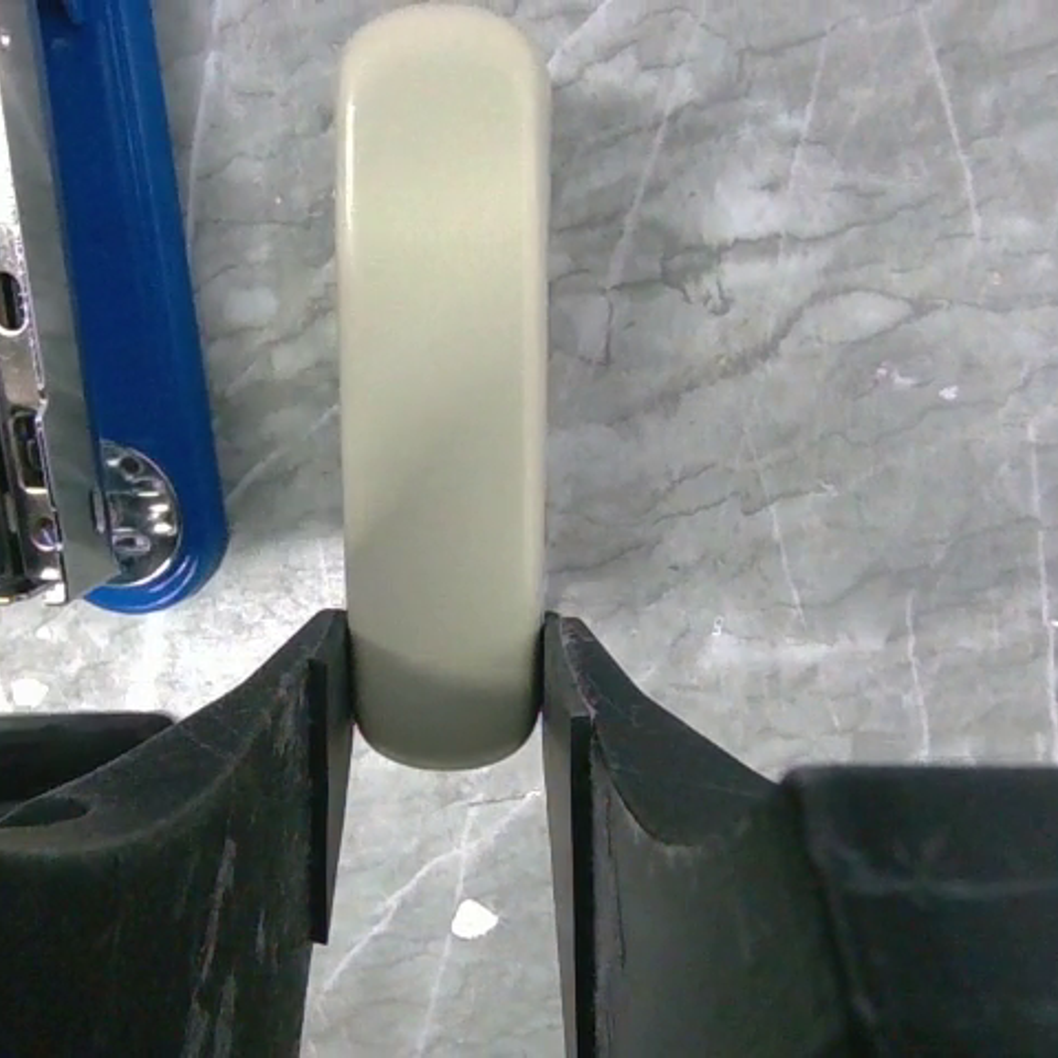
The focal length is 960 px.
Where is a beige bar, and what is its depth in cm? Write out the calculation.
Position in the image: (444, 93)
Opposite edges: (342, 386), (545, 386)
Span in the image = 545 − 342 = 203 px
Actual span ≈ 2.7 cm
Depth = focal length × actual span / span in the image = 960 × 2.7 / 203 = 12.8 cm
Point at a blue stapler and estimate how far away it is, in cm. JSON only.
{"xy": [29, 71], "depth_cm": 14.0}
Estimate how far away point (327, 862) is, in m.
0.125
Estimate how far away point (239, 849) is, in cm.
8.3
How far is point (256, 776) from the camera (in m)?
0.090
